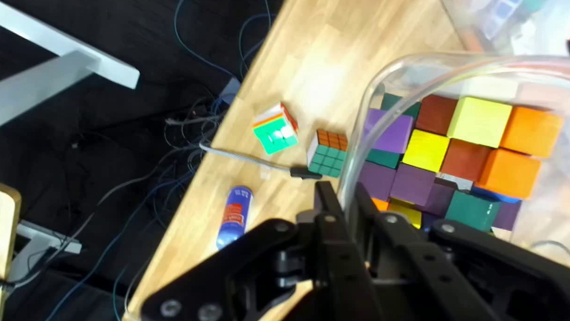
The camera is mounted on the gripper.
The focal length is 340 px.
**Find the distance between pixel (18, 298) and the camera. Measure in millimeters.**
In camera coordinates, pixel (18, 298) has a depth of 2110 millimeters.

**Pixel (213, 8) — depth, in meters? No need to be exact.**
The camera is separated from pixel (213, 8) by 1.24 meters.

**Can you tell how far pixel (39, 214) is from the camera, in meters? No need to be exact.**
Along the camera's viewing axis, pixel (39, 214) is 1.80 meters out.

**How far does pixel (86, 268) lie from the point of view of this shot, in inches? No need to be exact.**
In camera coordinates, pixel (86, 268) has a depth of 79 inches.

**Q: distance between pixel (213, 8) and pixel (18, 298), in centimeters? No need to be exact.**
The straight-line distance between pixel (213, 8) and pixel (18, 298) is 217 centimeters.

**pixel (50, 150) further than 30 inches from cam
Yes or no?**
Yes

